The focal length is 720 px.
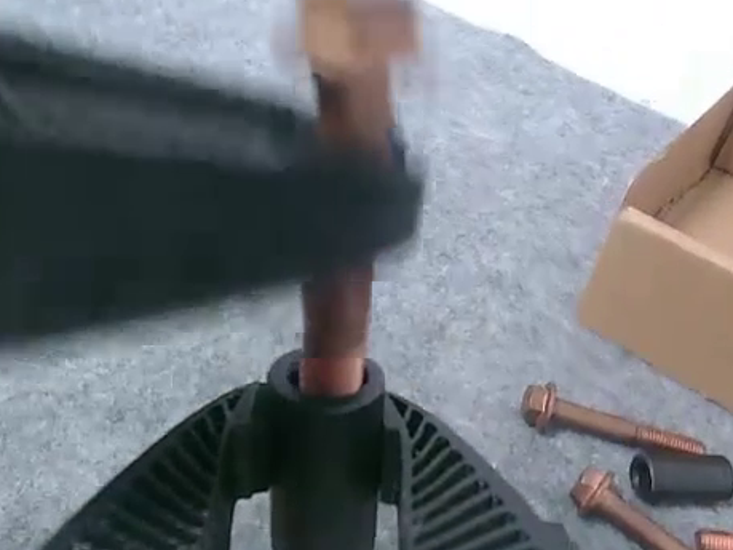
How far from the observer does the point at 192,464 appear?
0.340ft

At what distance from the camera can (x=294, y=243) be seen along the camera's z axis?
82mm

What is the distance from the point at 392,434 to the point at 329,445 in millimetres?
11

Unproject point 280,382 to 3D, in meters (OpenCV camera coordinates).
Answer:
(-0.014, 0.018, 0.119)

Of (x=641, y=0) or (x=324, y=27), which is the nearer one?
(x=324, y=27)

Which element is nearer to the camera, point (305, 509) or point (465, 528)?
point (465, 528)

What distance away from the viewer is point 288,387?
11.8 centimetres

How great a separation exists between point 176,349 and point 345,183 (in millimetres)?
243

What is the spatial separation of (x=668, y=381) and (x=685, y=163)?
13.2cm

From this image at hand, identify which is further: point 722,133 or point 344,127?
point 722,133

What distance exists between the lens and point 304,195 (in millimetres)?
81

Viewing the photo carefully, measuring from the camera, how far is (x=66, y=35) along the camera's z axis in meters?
0.490

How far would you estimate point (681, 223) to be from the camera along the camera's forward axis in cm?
40.6

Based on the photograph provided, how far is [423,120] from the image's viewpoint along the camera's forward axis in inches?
18.07

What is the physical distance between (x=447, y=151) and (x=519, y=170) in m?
0.044

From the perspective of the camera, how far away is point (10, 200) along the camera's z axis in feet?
0.215

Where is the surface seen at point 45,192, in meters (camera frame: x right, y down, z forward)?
(-0.030, -0.008, 0.067)

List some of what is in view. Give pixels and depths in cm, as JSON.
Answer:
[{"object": "black sleeve", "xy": [321, 456], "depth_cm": 11.7}]
